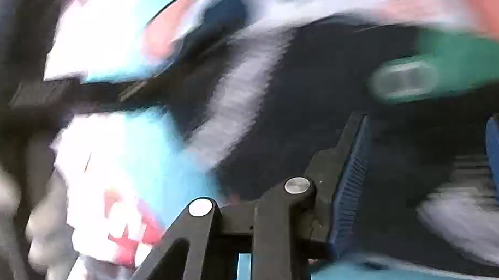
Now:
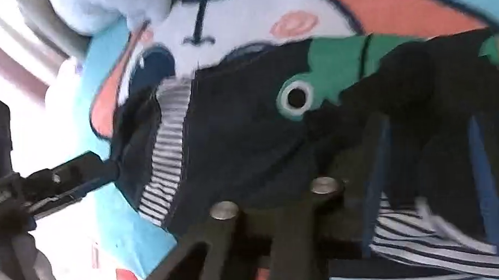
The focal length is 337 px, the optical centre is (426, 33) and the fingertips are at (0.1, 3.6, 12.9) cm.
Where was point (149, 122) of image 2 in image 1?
[220, 61]
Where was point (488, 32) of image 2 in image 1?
out of view
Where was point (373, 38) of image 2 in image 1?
[483, 40]
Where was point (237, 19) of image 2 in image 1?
out of view
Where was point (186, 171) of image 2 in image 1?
[259, 120]
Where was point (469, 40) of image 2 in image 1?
out of view
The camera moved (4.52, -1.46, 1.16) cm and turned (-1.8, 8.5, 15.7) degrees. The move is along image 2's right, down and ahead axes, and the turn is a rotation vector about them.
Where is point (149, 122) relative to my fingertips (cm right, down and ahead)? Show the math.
In image 1: (220, 61)
Lens distortion: too large to triangulate
Depth by eye ~ 21.5 cm
Right of the camera ~ -24.5 cm
Down from the camera ~ 7.9 cm
Offset = (right, down, depth) - fingertips = (-24.5, 7.9, 21.5) - (0.1, 3.6, 12.9) = (-24.6, 4.3, 8.6) cm
Between the fingers? no
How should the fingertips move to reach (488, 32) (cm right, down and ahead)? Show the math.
In image 1: out of view, so can't triangulate
Depth by eye ~ 20.8 cm
Right of the camera = (x - centre x) * depth / focal length = (488 - 426) * 20.8 / 337 = 3.8 cm
Down from the camera = (y - centre y) * depth / focal length = (32 - 33) * 20.8 / 337 = -0.1 cm
Offset = (right, down, depth) - fingertips = (3.8, -0.1, 20.8) - (0.1, 3.6, 12.9) = (3.7, -3.7, 7.9) cm
Between the fingers? no
